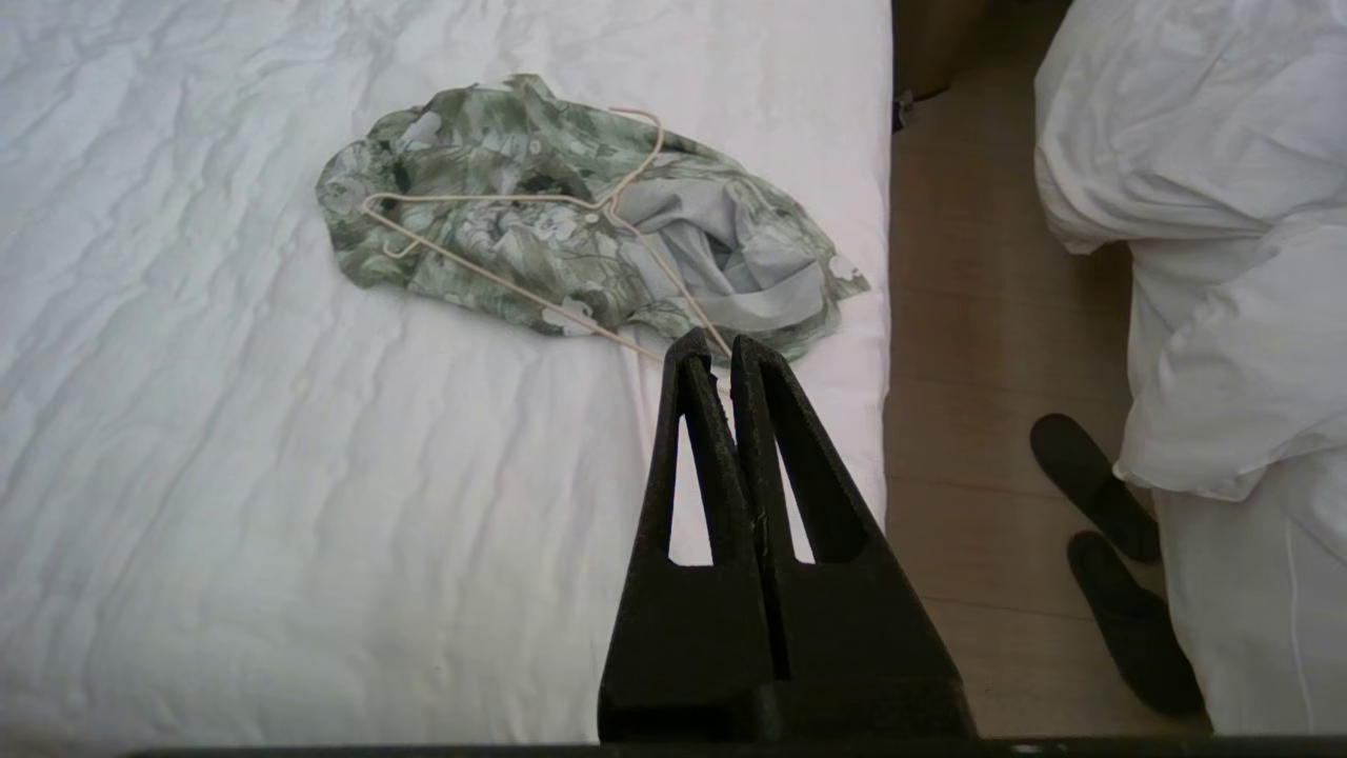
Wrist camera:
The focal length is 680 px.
the shirt range from camera = 61.7 cm
longest extent of the shirt = 53.4 cm
